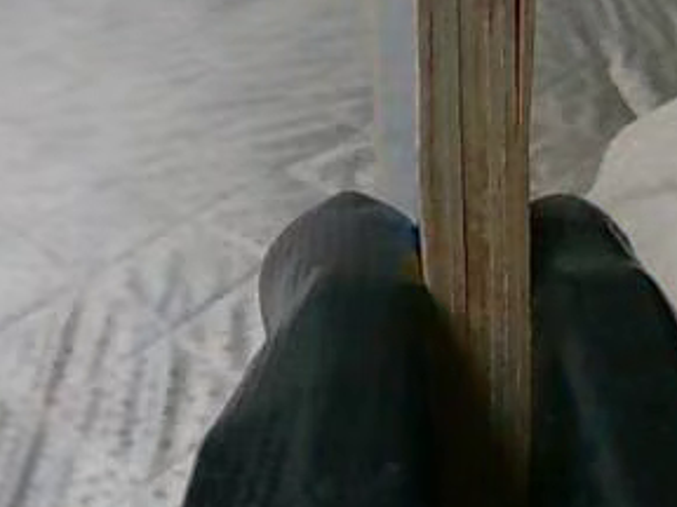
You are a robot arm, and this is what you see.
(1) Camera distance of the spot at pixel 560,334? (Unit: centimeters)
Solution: 7.0 centimeters
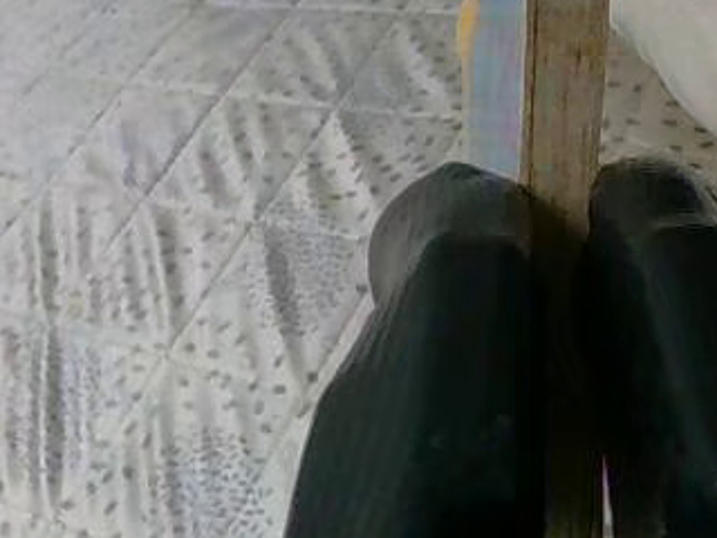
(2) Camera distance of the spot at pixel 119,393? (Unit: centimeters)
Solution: 56.2 centimeters
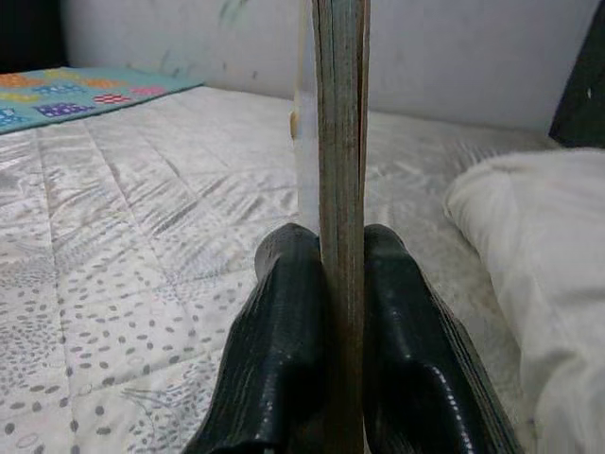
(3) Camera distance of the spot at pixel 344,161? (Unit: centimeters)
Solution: 6.9 centimeters
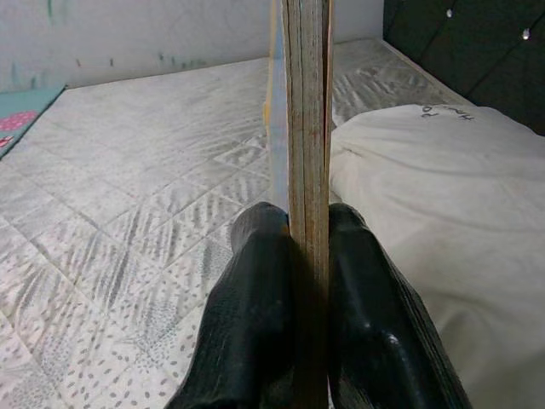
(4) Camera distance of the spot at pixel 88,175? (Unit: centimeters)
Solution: 84.8 centimeters
